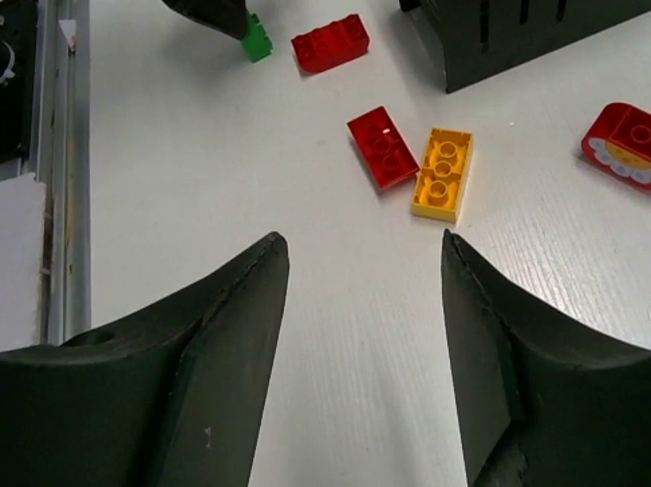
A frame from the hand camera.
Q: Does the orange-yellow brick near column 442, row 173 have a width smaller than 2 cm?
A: no
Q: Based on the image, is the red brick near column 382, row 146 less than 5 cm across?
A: yes
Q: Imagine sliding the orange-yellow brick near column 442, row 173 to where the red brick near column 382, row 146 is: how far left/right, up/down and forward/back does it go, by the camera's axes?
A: left: 4.5 cm, then up: 2.1 cm, then forward: 1.0 cm
